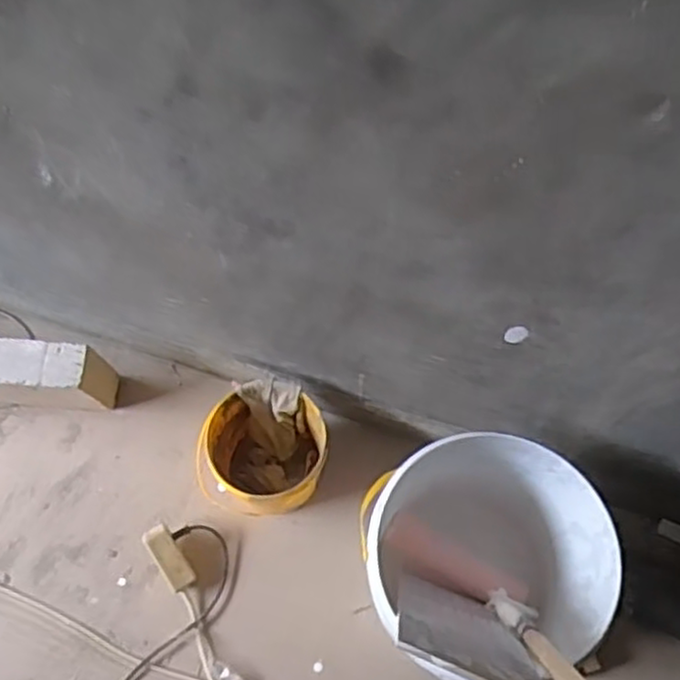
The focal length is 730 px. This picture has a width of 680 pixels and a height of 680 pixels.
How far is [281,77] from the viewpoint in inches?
23.74

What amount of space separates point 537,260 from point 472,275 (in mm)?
87

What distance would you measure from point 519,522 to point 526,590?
4.03 inches

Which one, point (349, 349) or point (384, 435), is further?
point (384, 435)

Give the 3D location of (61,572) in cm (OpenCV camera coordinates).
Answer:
(-46.3, 38.7, 121.3)

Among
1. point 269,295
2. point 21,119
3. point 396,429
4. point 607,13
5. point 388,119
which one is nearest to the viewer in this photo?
point 607,13

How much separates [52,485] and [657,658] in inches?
41.00

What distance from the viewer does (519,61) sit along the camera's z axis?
0.507 m

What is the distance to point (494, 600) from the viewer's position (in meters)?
0.962

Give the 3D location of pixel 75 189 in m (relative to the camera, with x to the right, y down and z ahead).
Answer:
(-0.323, -0.183, 0.888)

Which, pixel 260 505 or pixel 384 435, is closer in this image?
pixel 260 505

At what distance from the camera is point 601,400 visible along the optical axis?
3.088 ft

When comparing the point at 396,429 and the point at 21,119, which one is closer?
the point at 21,119

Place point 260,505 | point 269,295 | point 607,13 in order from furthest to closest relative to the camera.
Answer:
1. point 260,505
2. point 269,295
3. point 607,13

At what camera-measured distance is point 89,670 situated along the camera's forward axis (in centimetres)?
115.6

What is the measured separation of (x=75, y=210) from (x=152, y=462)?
0.504 meters

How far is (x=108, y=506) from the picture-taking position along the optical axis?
1257 millimetres

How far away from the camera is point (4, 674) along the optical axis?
3.766 feet

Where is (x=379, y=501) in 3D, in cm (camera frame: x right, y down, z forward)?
(5.1, 20.5, 92.7)

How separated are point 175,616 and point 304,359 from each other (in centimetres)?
46.5

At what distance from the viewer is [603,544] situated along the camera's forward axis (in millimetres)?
917

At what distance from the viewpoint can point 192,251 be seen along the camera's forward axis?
0.929 meters

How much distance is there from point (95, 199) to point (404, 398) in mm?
560
